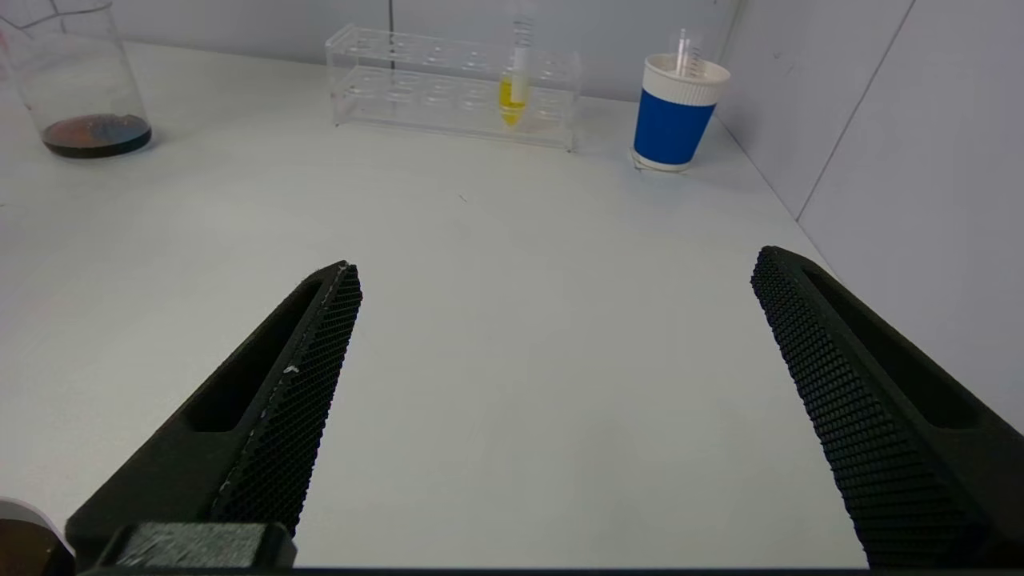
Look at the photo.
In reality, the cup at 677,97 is 6 centimeters wide.
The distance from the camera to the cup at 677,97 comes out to 46 centimeters.
